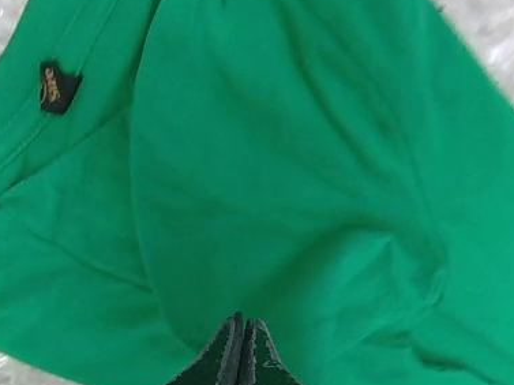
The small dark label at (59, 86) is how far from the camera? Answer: 194 mm
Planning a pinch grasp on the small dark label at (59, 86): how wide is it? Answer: 12 mm
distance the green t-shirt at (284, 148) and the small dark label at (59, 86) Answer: 94 mm
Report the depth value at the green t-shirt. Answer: 234 mm
